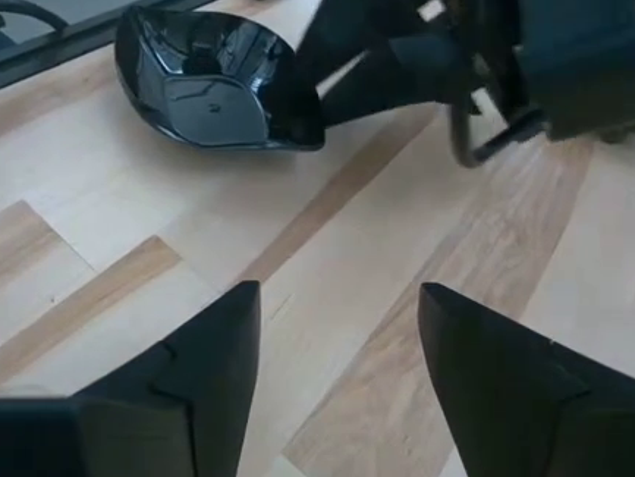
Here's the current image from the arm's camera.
### how wide the glossy black mini shaped plate seen at (210,74) is?
A. 76 millimetres
B. 146 millimetres
A. 76 millimetres

### How far away does the glossy black mini shaped plate seen at (210,74) sit from the point where this was shot?
A. 192 millimetres
B. 94 millimetres
C. 814 millimetres
D. 396 millimetres
A. 192 millimetres

